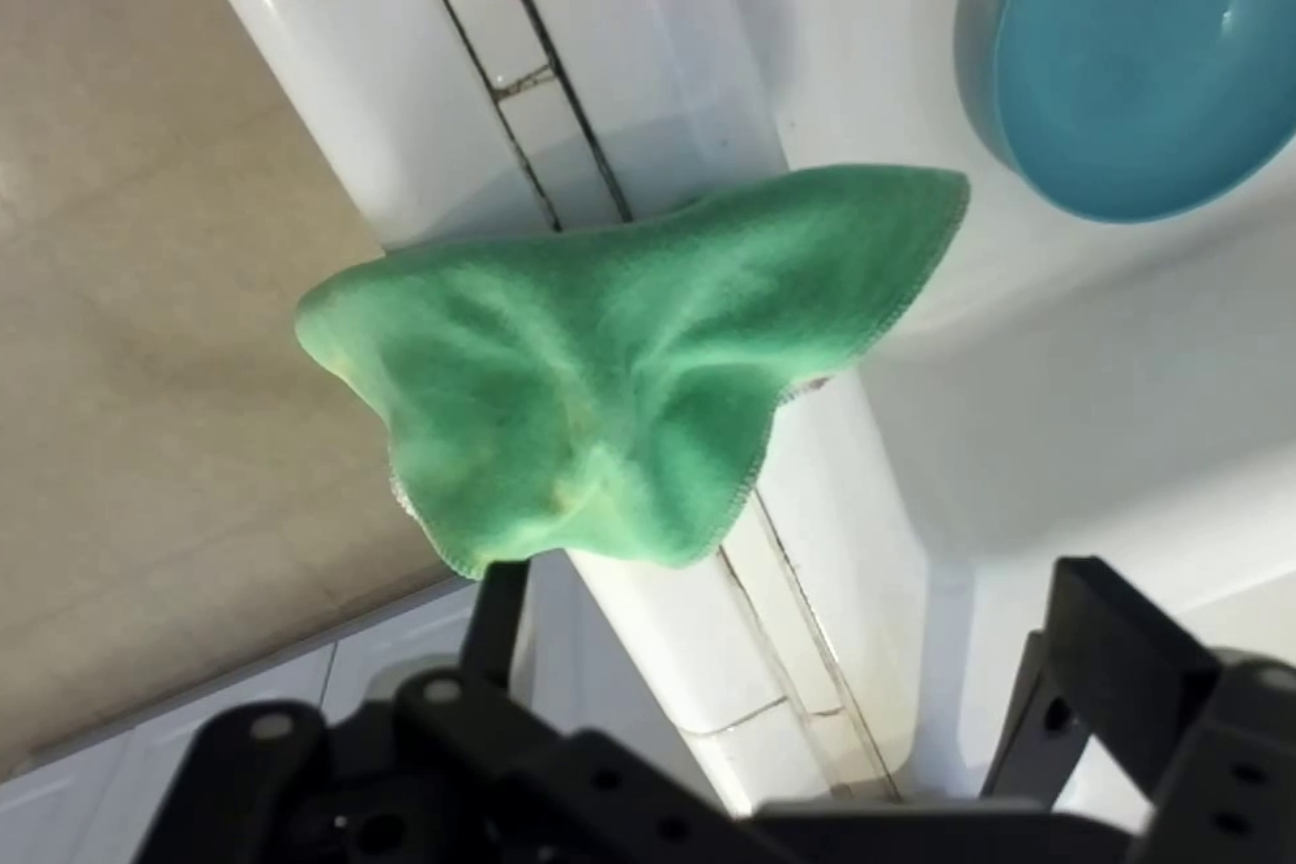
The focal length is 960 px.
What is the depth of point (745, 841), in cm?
8.2
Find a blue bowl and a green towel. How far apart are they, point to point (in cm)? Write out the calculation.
Blue bowl: at (1141, 98), depth ≈ 40.0 cm
Green towel: at (573, 366), depth ≈ 20.8 cm
Offset in the image plane ≈ 26.4 cm
Depth offset = 40.0 − 20.8 = 19.2 cm
Distance = √(offset in the image plane² + depth offset²) = √(26.4² + 19.2²) = 32.6 cm
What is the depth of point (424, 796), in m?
0.112
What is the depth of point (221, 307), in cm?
115.2
